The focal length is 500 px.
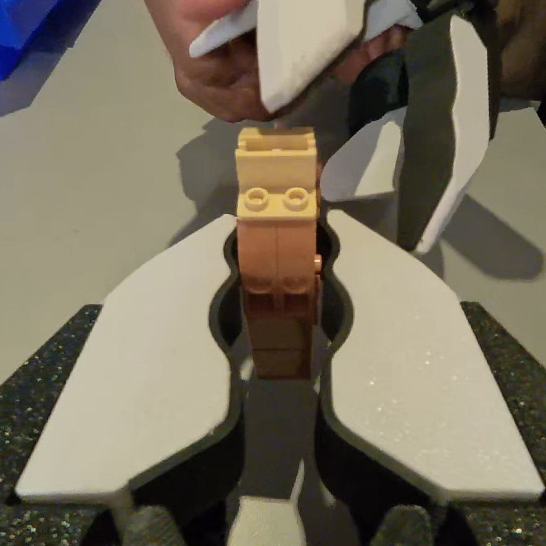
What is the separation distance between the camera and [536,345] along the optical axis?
22.2cm

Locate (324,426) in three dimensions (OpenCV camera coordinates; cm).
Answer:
(0.8, 2.2, 7.4)

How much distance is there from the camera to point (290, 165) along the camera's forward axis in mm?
100

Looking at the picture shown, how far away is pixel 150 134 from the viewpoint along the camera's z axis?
10.75 inches

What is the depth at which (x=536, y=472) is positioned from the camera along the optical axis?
0.066 meters

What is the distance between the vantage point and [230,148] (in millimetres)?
275

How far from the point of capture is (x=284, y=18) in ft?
0.324

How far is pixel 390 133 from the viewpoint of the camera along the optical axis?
0.547 ft

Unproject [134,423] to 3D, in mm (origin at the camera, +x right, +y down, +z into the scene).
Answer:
(-20, 21, 73)

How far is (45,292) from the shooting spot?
205 mm

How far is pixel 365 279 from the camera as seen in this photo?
10.1 cm
